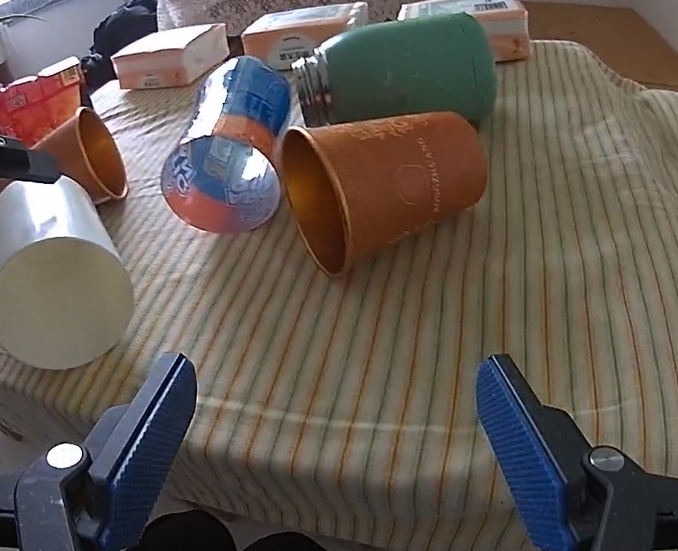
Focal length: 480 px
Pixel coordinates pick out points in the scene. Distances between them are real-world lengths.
How far is point [455, 485] away from point [436, 37]? Round it. Tell me briefly.
Just about 10 in.
Give an estimate of the distance between point [120, 452] and point [238, 494]. Round it. Tell me briefly.
Roughly 6 in in a straight line.
Are the camera and point [415, 340] separated by more than 16 in?
no
How long would a straight line from point [415, 340] to point [368, 169] be? Round it. Tell me briefly.
Straight line: 3 in.
If you measured from the camera, how much farther would point [455, 485] be than point [120, 452]? Round it. Tell me briefly.
Estimated 3 in.
Say which is nearer to the lens: point [663, 187] or point [238, 494]. Tell me briefly.
Point [238, 494] is closest.
How far does the camera sit from point [436, 37]? Round it. Tell me briefly.
10 in from the camera.
Depth estimate for point [368, 169], please. Round it. Tell me briefly.
That's 8 in.
